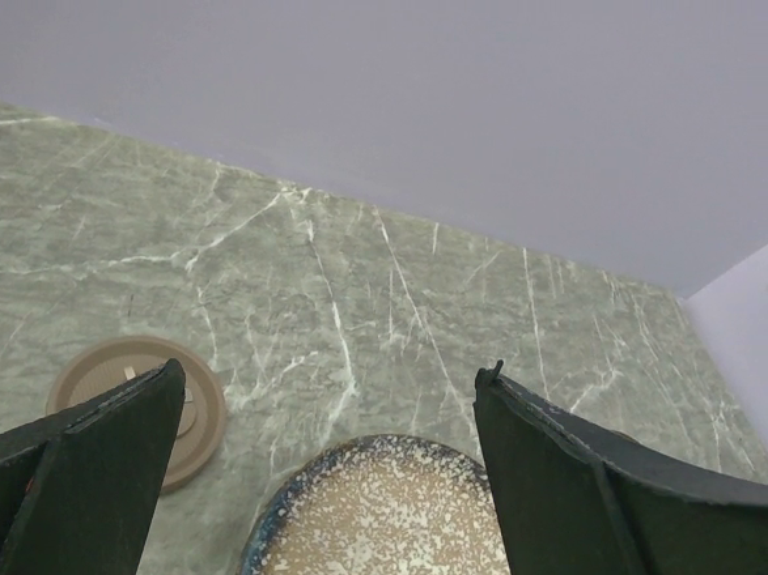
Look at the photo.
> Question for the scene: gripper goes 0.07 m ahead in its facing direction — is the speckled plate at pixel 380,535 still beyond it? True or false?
false
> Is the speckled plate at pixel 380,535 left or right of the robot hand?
right
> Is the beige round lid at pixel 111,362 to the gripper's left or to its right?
left
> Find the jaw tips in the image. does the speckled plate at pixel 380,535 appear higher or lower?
lower
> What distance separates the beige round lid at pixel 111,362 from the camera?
~0.363 m
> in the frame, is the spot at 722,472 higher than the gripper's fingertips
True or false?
false
